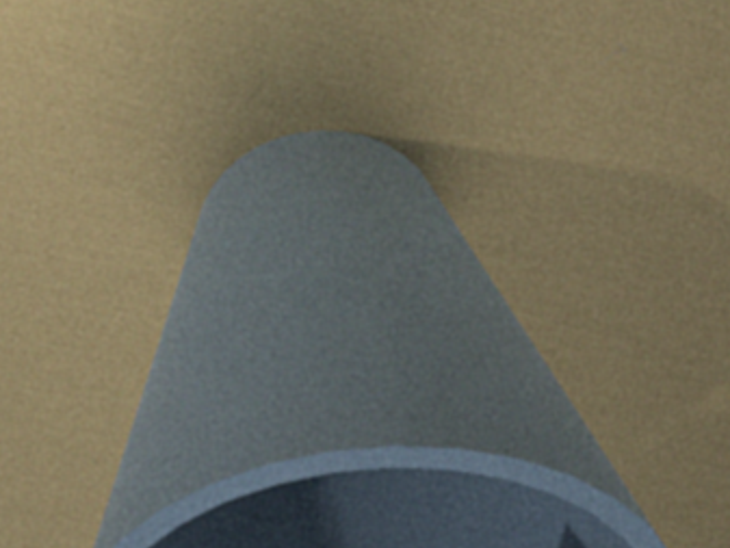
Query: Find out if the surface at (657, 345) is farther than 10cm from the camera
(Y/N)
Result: Y.
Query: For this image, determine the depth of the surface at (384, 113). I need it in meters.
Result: 0.166
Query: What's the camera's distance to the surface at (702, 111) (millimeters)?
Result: 175
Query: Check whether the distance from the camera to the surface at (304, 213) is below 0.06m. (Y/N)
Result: N.
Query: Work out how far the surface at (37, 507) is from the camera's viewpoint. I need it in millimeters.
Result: 221
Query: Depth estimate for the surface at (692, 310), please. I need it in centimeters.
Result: 20.5
